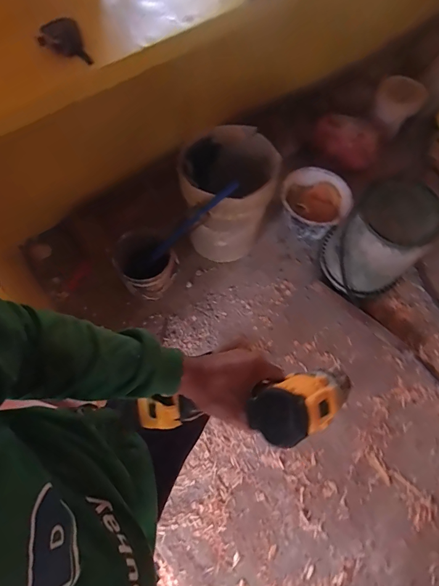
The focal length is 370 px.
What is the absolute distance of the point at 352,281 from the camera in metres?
1.26

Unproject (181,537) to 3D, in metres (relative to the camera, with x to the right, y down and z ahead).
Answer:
(-0.111, 0.715, 1.078)

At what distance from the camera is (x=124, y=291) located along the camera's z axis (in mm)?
1234

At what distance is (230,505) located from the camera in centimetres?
111.7

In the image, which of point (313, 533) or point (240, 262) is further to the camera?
point (240, 262)

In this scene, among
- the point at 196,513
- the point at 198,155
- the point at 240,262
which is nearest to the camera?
the point at 196,513

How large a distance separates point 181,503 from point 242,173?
107.2 cm

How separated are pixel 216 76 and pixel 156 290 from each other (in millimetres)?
715

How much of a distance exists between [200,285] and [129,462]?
37.07 inches

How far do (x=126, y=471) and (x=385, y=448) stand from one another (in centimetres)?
102.9

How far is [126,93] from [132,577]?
998 millimetres

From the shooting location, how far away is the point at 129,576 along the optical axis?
304mm

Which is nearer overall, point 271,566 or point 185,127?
point 271,566

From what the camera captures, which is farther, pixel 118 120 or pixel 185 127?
pixel 185 127

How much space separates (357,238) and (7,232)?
0.94 m

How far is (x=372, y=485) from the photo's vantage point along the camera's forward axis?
1144 mm

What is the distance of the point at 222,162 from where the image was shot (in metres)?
1.25

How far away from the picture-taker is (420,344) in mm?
1309

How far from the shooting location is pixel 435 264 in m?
1.42

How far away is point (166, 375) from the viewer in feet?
1.22

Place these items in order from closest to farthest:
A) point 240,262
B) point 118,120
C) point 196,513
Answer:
point 118,120 → point 196,513 → point 240,262

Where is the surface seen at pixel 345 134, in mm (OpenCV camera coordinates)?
(515, -648, 1504)

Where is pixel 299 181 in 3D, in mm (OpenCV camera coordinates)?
(310, -428, 1419)
